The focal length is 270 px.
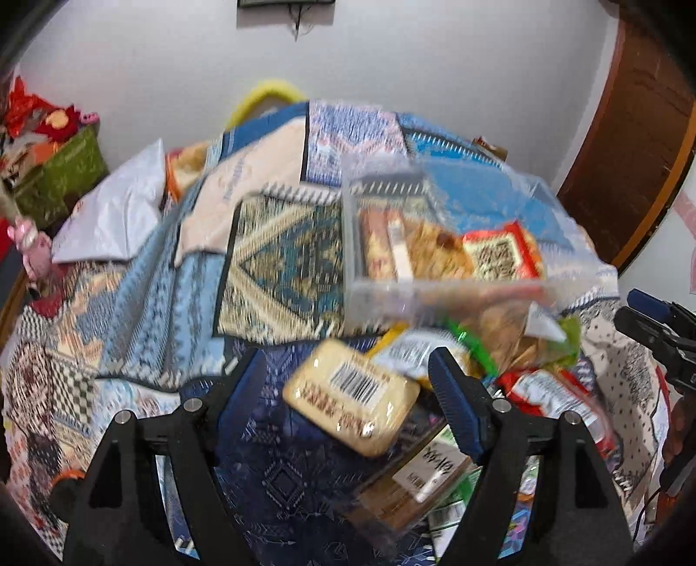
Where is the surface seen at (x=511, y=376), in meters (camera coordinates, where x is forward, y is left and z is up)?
(0.165, -0.122, -0.072)

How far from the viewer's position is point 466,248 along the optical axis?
0.234 meters

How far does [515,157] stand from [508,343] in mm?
1853

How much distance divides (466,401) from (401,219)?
0.214 metres

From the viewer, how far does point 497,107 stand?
44.56 inches

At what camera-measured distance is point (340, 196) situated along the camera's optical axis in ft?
1.087

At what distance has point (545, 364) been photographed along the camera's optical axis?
0.168 metres

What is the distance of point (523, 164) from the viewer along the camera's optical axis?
148.2 cm

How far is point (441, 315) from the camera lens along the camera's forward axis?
0.675 feet

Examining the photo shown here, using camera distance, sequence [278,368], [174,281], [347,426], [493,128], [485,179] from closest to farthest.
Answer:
1. [347,426]
2. [278,368]
3. [174,281]
4. [485,179]
5. [493,128]

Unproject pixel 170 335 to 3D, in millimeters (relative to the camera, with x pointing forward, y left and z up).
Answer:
(217, 175, -53)

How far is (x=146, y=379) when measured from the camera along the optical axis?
18.3 centimetres

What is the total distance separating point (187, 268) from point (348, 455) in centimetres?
22.7

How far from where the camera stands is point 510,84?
39.38 inches

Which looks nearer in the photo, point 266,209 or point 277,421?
point 277,421

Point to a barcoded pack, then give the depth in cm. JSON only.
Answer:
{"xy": [351, 401], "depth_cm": 14.7}

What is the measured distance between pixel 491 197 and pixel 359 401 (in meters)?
0.335

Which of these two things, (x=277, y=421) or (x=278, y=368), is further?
(x=278, y=368)
